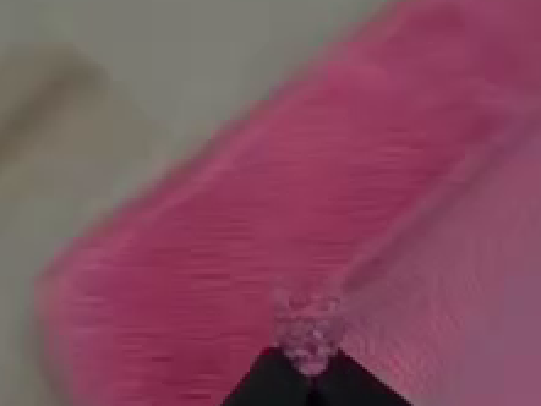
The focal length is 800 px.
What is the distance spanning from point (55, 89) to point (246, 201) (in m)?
0.059

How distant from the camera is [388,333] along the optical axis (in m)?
0.213

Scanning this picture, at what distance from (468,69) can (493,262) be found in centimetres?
6.9

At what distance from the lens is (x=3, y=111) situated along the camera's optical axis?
204mm

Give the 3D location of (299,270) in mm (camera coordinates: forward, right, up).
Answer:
(214, 8, -18)

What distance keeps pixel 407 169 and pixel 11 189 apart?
11.5cm

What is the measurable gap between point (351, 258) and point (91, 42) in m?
0.094

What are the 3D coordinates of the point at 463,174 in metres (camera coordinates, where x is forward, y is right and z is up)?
(0.246, 0.059, 0.008)

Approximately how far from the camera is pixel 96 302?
19.0 centimetres

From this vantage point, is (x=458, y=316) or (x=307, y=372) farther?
(x=458, y=316)

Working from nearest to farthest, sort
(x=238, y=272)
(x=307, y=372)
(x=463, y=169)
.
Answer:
(x=307, y=372) < (x=238, y=272) < (x=463, y=169)

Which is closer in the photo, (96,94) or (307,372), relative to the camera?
(307,372)

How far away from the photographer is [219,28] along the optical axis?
0.789ft

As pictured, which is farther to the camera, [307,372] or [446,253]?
[446,253]

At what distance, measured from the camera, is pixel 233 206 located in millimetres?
215

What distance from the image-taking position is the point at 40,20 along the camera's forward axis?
0.220 m

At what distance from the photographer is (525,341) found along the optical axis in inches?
8.92

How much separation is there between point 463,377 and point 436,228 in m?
0.045

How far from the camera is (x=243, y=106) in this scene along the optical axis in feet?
0.758

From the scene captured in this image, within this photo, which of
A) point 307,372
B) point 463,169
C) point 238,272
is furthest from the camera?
point 463,169

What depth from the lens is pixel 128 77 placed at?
22.2cm

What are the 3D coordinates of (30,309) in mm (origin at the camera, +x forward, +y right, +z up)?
(185, -57, -25)

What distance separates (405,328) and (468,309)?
0.073ft
